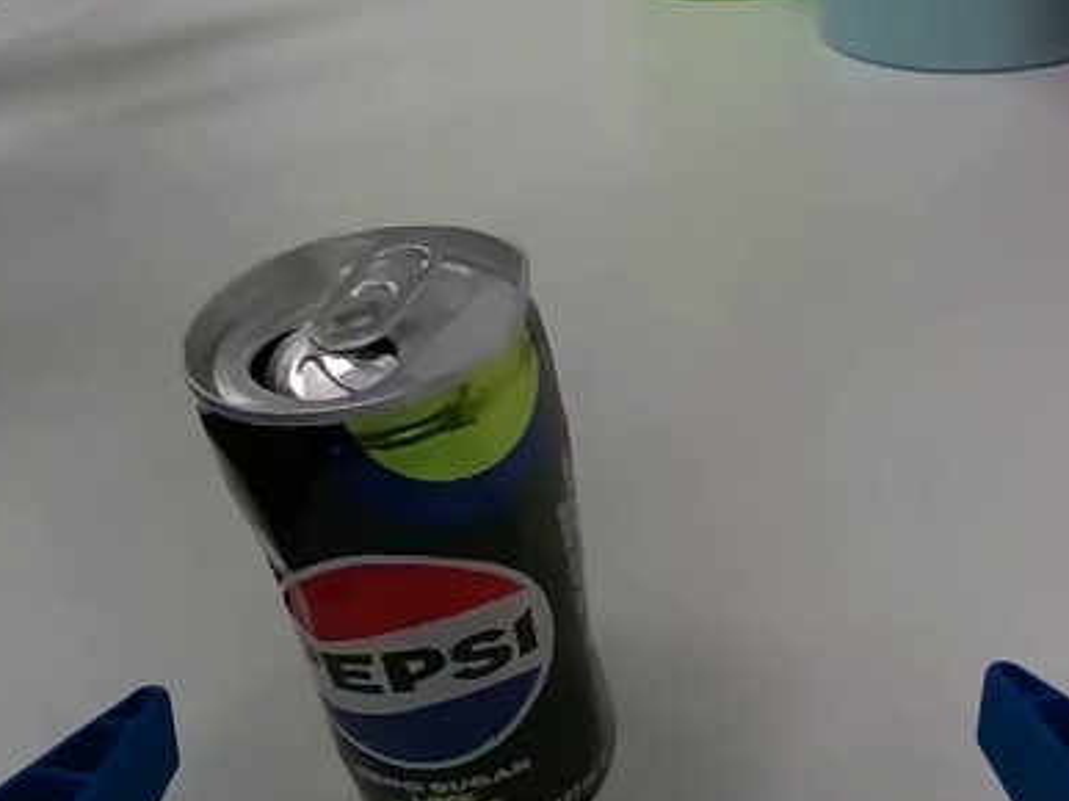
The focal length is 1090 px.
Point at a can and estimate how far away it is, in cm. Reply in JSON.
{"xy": [404, 457], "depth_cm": 14.2}
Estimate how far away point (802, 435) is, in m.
0.284
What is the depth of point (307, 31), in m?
0.667
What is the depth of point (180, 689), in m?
0.241
